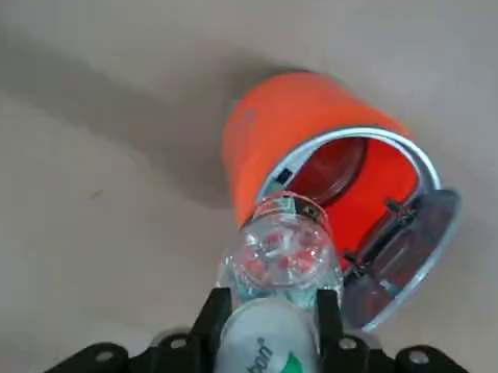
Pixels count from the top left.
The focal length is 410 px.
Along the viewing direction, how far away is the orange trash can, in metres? 0.29
